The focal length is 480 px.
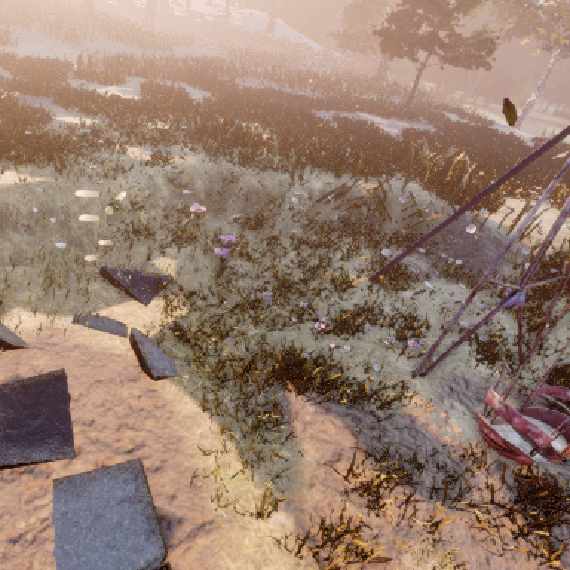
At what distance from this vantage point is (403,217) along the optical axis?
15629 mm

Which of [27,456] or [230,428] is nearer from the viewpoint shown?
[27,456]

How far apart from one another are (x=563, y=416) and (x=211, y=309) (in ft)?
20.9

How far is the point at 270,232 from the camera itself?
42.9ft

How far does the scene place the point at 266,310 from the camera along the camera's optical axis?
9.81m

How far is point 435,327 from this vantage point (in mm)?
11127

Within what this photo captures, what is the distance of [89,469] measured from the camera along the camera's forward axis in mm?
5600

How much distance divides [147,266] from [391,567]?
7318 mm

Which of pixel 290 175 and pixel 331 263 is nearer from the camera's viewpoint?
pixel 331 263

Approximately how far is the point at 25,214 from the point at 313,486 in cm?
795

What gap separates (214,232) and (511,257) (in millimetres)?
8310

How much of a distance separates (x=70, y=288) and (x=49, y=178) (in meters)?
3.49

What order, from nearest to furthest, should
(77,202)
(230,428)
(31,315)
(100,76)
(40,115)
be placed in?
(230,428)
(31,315)
(77,202)
(40,115)
(100,76)

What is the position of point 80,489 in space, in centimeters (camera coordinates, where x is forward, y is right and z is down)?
(531, -244, 244)

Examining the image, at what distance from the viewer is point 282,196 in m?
14.1

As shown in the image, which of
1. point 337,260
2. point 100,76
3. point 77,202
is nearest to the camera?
point 77,202

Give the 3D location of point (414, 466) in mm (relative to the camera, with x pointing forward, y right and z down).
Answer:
(7039, 1781, 2579)

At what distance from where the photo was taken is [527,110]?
5071 centimetres

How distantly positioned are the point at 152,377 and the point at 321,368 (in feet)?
9.13

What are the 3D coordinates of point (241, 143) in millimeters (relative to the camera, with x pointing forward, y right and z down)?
(17161, -1666, -5099)

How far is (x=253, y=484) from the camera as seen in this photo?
614 cm

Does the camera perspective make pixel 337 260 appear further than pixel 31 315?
Yes

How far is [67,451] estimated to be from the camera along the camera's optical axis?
5710mm
